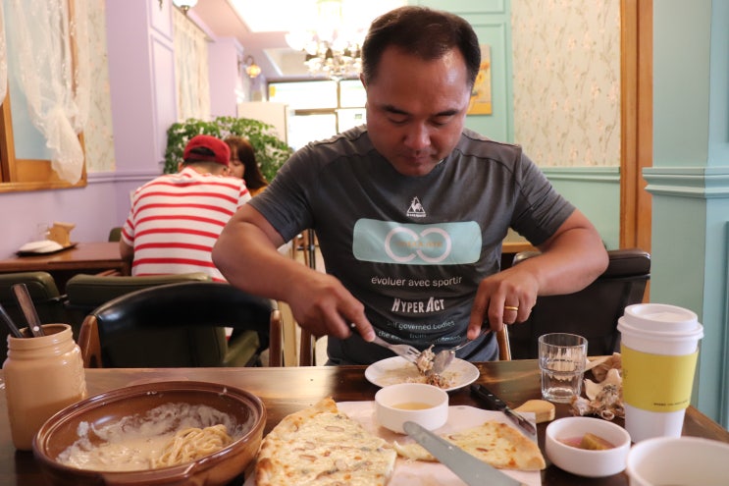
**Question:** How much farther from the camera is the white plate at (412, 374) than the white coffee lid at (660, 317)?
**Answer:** 0.271 m.

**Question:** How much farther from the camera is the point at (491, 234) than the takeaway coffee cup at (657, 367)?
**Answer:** 0.677 m.

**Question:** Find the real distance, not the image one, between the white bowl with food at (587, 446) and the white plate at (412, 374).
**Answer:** 0.355 m.

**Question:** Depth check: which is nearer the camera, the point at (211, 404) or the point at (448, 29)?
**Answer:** The point at (211, 404).

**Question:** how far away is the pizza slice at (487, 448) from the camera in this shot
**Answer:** 1.027 m.

